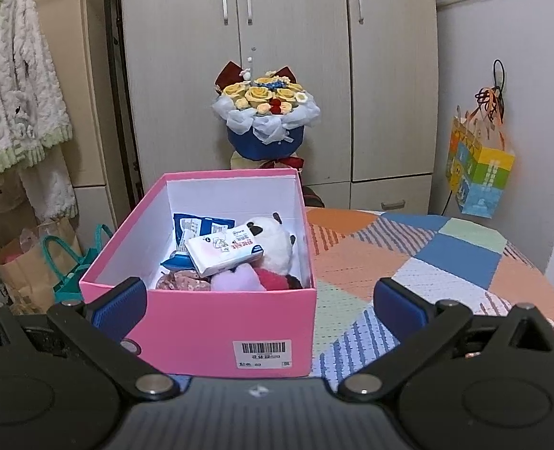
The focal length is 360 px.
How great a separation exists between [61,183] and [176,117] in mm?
510

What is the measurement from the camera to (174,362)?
31.0 cm

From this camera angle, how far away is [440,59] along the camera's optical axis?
3.667 feet

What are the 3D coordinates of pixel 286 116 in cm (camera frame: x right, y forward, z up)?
(2.4, 82.3, 26.0)

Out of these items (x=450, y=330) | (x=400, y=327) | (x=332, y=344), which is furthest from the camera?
(x=332, y=344)

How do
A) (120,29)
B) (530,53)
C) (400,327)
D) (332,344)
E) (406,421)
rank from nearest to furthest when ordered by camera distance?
(406,421) < (400,327) < (332,344) < (530,53) < (120,29)

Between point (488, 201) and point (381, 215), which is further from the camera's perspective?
point (488, 201)

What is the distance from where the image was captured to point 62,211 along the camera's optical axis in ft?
3.701

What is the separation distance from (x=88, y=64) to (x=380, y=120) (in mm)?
1031

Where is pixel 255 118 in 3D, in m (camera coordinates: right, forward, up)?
(-0.049, 0.804, 0.250)

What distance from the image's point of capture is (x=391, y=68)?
1.069m

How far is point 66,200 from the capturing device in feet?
3.728

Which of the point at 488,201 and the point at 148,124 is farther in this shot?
the point at 148,124

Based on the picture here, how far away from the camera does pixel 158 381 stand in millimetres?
62

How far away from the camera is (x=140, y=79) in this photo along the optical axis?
961 mm

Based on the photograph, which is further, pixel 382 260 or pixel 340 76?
pixel 340 76

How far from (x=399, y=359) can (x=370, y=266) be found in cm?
42.9

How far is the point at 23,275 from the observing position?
89.6cm

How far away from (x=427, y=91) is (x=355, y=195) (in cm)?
46.6

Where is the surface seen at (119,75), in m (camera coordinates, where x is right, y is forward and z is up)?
(-0.573, 1.124, 0.540)

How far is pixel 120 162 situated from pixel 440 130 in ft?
4.046

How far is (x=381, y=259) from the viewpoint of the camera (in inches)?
19.58

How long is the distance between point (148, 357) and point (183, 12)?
3.187 feet
